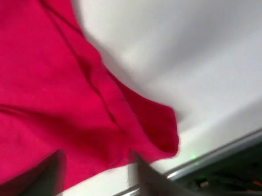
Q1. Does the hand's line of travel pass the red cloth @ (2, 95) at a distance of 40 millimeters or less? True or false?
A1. false

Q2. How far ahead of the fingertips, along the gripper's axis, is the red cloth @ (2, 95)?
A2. 2.8 inches more.

